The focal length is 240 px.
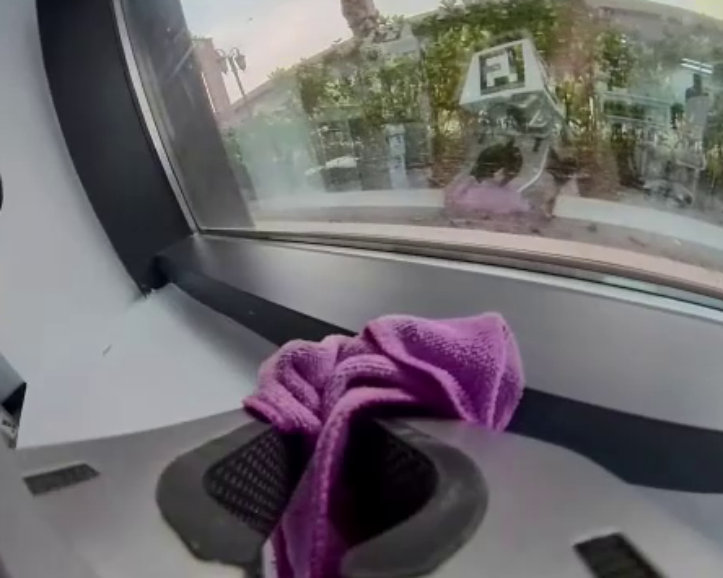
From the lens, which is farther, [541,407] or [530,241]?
[530,241]

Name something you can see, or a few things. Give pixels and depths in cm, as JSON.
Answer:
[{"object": "cloth", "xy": [416, 363], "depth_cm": 9.3}]

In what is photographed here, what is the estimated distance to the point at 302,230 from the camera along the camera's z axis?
22.4 centimetres

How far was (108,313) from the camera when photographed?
27.2 centimetres

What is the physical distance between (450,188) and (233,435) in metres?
0.17

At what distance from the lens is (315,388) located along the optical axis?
0.09 m

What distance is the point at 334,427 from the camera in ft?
0.27

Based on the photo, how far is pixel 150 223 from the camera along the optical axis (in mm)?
279

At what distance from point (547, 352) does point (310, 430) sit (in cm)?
9.3

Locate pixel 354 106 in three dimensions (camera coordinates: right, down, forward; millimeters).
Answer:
(-2, -134, 154)

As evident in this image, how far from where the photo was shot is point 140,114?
21.9cm

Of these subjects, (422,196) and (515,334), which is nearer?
(515,334)

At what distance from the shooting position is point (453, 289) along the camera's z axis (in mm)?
124

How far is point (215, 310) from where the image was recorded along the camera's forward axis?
234 millimetres

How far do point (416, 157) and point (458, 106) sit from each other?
0.139 feet

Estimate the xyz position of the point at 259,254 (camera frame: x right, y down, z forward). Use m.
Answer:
(-0.091, -0.030, 0.207)

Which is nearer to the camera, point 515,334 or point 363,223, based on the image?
point 515,334

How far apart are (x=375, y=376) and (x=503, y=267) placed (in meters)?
0.10
